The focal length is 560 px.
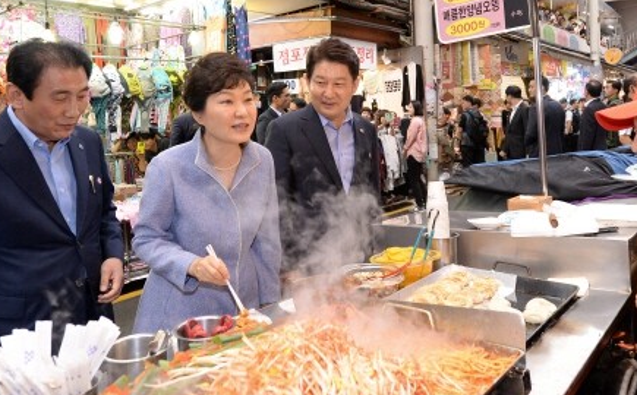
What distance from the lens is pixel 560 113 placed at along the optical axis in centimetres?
1062

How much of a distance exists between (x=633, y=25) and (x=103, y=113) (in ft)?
104

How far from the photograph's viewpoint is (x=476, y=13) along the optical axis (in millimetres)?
6170

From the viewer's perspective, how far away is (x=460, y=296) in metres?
2.27

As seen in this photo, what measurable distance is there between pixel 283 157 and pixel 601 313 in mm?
1943

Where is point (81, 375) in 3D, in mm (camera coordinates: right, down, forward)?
(-602, 455, 1463)

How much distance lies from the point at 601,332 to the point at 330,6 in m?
10.3

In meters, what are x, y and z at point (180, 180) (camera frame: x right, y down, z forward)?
(-0.61, -0.07, 2.58)

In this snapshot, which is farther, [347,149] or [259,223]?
[347,149]

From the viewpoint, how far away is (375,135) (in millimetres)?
3778

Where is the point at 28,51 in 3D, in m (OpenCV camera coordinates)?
(-1.19, -0.60, 2.44)

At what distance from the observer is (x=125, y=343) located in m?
1.83

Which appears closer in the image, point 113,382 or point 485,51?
point 113,382

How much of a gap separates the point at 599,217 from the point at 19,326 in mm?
3131

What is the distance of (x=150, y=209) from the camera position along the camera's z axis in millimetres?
2556

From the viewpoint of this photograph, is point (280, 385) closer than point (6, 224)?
Yes

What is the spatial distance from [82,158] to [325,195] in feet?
4.41

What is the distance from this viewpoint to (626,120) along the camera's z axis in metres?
2.52

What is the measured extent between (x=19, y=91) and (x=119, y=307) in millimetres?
4808

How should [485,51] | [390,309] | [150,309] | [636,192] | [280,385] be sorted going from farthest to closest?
[485,51], [636,192], [150,309], [390,309], [280,385]

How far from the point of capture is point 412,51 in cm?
1248

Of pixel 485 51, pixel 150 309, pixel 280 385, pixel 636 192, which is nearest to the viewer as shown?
pixel 280 385

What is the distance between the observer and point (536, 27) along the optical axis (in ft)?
11.6
